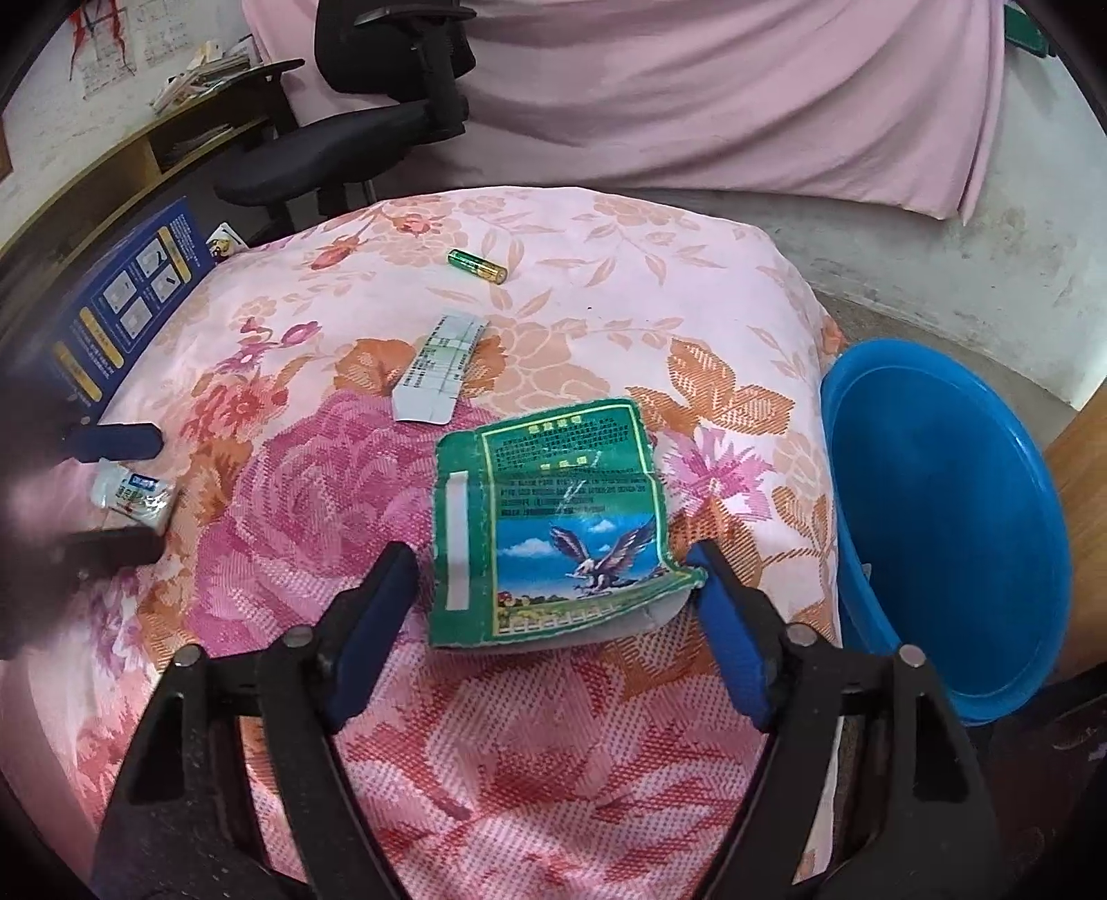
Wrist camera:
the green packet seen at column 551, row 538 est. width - 6.8 cm
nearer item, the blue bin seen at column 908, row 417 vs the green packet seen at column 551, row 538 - the green packet
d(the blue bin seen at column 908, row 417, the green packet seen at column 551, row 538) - 33.3 cm
